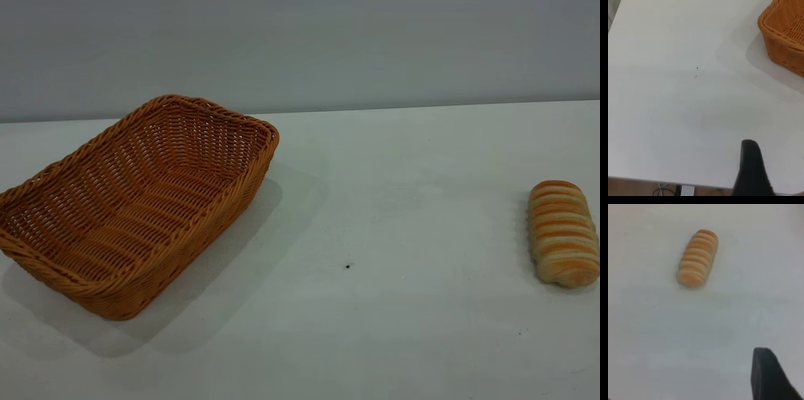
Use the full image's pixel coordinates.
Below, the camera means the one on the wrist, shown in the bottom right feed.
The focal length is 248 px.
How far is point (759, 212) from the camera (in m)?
0.622
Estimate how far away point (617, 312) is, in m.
0.465
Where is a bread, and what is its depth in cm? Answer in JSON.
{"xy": [698, 259], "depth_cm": 49.0}
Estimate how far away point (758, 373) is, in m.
0.106
